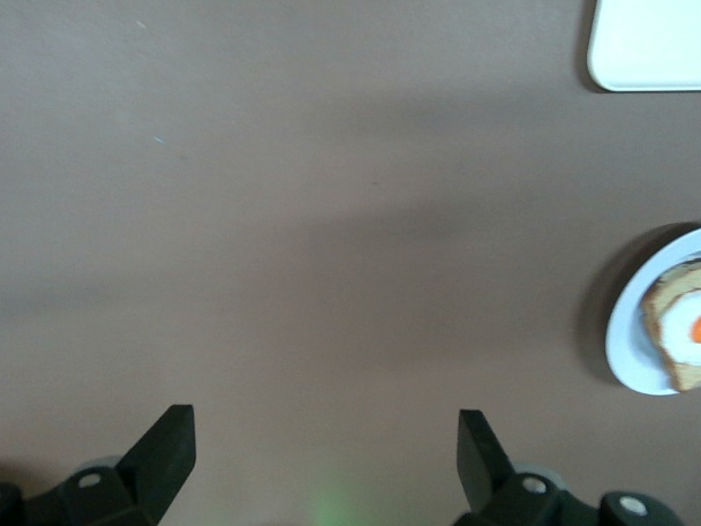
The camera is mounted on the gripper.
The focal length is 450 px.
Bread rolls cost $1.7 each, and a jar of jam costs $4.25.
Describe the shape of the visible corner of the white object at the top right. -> rounded
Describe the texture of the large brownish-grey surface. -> smooth and slightly shiny
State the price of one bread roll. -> One bread roll costs $1.7.
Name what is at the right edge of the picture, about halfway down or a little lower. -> It is a plate holding a slice of bread with a fried egg on it.
What is the distance between the camera and the plate seen at 624,342, in inches? -> 20.0 inches
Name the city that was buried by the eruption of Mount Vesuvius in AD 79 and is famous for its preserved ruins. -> The city was Pompeii.
